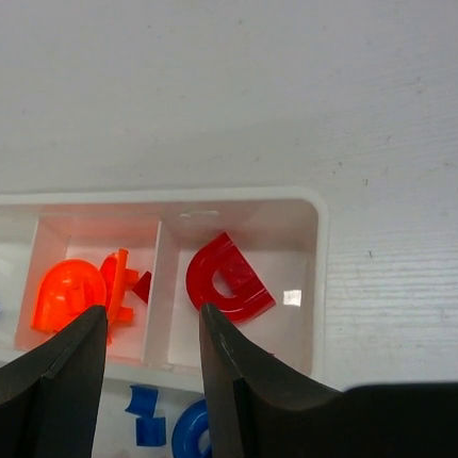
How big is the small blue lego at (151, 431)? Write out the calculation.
Physical size ≈ 1.7 cm
Opposite edges: (136, 431), (165, 431)
Apparent size = 165 - 136 = 29 px
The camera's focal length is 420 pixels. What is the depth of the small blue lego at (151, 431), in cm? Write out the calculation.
Distance = focal length × physical size / apparent size = 420 × 1.7 / 29 = 24.6 cm
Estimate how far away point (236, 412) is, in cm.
6.6
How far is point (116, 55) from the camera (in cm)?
34.5
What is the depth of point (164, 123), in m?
0.31
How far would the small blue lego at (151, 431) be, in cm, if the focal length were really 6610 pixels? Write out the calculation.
Distance = focal length × physical size / apparent size = 6610 × 1.7 / 29 = 387.5 cm
